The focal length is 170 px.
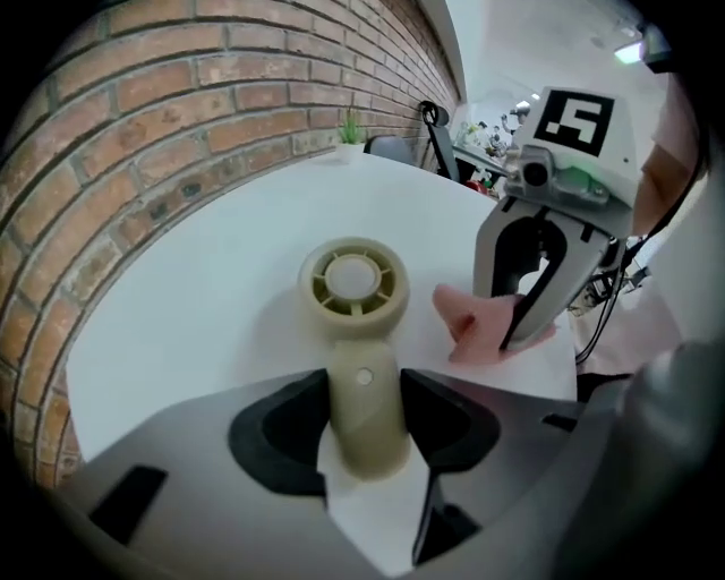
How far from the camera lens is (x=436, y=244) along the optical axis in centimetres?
20.6

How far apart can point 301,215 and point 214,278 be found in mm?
132

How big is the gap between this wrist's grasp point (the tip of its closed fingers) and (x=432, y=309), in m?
0.075

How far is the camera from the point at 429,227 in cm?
22.8

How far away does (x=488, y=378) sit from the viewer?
4.45 inches

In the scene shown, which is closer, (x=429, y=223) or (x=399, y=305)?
(x=399, y=305)

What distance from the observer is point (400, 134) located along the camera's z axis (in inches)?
28.02

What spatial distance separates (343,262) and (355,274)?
0.037 ft

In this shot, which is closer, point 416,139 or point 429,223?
point 429,223

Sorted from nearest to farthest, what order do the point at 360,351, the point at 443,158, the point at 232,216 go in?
the point at 360,351 < the point at 232,216 < the point at 443,158

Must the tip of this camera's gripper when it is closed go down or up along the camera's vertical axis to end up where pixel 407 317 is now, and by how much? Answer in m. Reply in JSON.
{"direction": "up", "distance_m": 0.028}

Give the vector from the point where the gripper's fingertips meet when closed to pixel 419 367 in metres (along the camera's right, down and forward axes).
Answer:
(0.034, 0.006, 0.007)

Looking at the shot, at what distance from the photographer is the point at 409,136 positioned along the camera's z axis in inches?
32.29

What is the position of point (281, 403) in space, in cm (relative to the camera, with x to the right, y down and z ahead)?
(-3.2, 4.5, 5.4)

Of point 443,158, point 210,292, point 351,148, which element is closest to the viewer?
point 210,292

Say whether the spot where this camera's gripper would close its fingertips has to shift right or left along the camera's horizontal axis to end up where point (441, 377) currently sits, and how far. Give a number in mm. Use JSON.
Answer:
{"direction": "right", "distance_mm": 32}

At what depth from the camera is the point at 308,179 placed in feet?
0.930

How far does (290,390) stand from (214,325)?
0.106 m

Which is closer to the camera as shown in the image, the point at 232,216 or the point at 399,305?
the point at 399,305

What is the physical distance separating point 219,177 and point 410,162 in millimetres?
794

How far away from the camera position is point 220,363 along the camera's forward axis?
10.0 centimetres

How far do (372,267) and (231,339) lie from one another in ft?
0.401

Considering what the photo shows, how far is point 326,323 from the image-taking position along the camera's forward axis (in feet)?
0.305

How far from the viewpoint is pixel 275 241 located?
0.584 ft

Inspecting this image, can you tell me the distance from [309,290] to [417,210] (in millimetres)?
232

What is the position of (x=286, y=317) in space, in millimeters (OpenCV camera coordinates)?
(-63, 24, 130)

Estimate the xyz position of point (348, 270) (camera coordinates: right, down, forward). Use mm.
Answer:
(-9, -11, 104)
